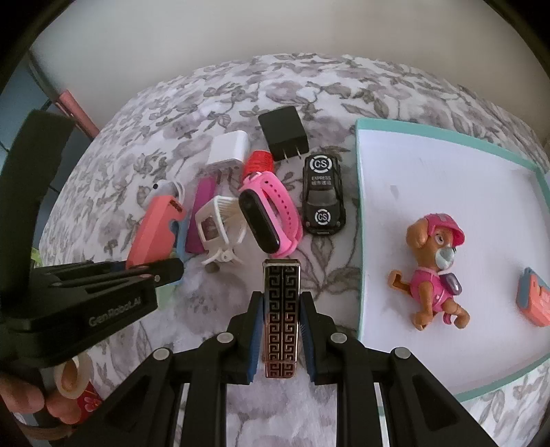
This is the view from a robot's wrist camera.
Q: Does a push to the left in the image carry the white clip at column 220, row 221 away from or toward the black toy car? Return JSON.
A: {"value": "away from"}
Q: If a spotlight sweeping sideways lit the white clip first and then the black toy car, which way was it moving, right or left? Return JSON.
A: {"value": "right"}
